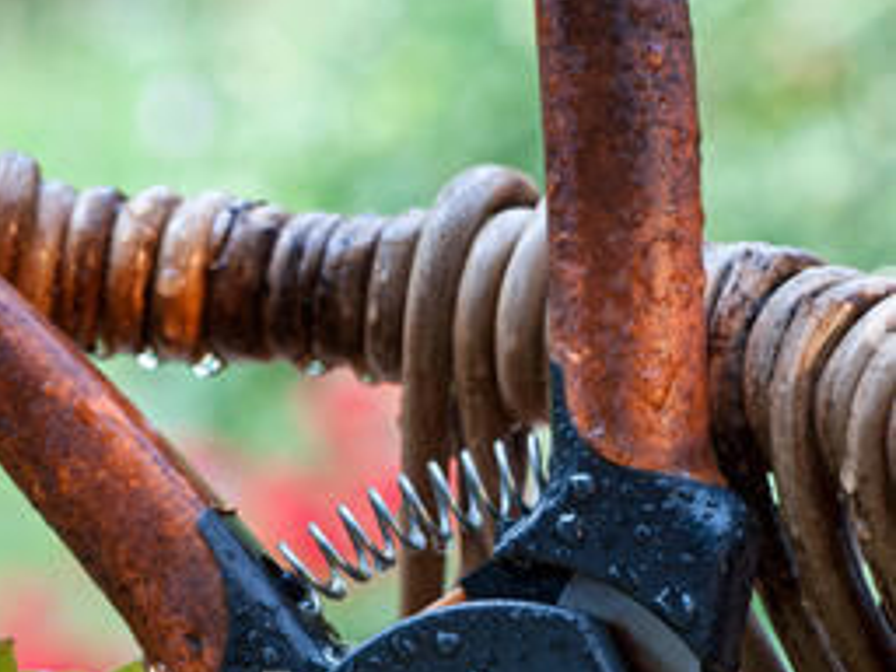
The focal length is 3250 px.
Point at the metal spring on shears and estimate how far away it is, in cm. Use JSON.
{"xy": [425, 519], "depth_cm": 33.8}
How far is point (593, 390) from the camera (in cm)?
32.4
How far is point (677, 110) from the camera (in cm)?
32.1
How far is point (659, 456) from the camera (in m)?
0.323
